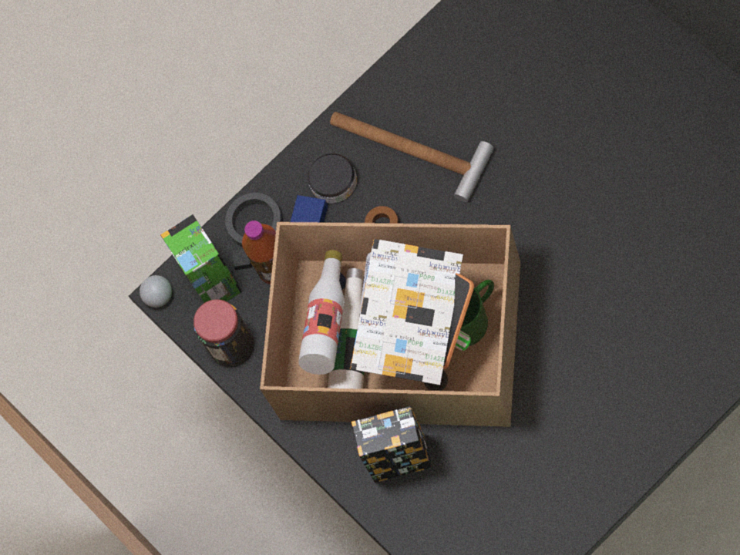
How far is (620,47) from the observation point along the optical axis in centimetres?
409.9

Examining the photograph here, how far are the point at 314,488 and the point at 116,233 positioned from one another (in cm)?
76.0

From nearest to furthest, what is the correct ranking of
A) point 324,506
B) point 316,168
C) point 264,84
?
point 316,168 → point 324,506 → point 264,84

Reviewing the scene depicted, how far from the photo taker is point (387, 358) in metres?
3.802

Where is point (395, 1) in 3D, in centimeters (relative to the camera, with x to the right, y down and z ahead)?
(5.9, -62.7, 518.1)

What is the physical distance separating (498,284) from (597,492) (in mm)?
412

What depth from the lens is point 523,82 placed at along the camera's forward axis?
13.468ft

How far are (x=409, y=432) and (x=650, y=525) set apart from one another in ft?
3.538

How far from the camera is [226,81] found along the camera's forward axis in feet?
16.989

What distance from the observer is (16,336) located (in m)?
5.035

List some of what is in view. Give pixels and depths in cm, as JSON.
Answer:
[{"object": "block", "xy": [240, 260], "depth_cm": 405.0}, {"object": "ball", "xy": [156, 291], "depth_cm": 401.5}]

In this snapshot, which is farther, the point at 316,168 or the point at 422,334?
the point at 316,168

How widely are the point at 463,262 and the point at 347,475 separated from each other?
1.401 ft

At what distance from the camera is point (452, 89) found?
412.3 cm

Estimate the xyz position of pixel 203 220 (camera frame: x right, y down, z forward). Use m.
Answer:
(-0.368, -0.127, 5.063)

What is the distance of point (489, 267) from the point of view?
156.86 inches

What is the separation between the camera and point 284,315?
12.945ft

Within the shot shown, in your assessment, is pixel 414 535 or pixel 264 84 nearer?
pixel 414 535
